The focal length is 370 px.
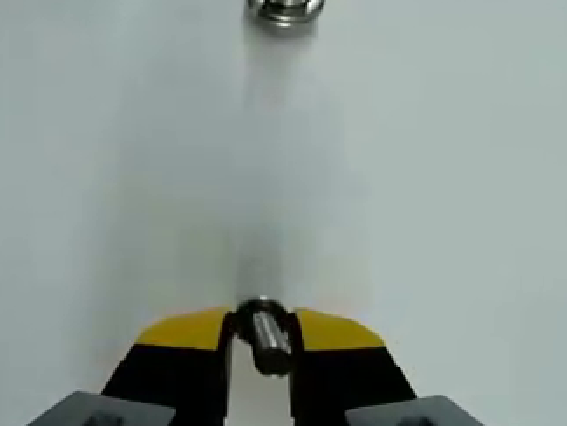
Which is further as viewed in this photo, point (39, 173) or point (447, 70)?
point (447, 70)

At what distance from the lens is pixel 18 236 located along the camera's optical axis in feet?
0.429

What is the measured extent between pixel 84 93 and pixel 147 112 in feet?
0.107

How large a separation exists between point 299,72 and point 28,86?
12.9 cm

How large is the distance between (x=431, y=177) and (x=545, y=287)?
94 mm

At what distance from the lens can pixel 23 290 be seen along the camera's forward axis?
0.129m

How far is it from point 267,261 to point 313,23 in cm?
10.9

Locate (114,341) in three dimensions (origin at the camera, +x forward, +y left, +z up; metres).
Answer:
(0.133, 0.066, -0.054)

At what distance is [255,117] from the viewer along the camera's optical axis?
14.9cm

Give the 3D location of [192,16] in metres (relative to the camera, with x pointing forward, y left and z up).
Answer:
(0.151, 0.041, 0.090)

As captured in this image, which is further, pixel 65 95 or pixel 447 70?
pixel 447 70

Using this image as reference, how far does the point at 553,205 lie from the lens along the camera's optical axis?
0.542 feet

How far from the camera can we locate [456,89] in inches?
6.43

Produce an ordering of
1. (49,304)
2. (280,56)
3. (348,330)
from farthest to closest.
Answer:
1. (280,56)
2. (49,304)
3. (348,330)

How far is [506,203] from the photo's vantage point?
0.161 meters

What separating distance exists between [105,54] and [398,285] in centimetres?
16.4

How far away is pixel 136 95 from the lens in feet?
0.471

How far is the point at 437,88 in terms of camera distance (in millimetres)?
162

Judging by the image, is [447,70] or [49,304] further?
[447,70]

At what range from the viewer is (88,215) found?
0.136 meters

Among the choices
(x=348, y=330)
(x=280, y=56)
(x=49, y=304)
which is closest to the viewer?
(x=348, y=330)

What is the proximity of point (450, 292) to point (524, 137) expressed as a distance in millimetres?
92

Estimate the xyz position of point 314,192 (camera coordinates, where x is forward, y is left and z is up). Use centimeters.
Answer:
(14.9, -1.3, 0.8)
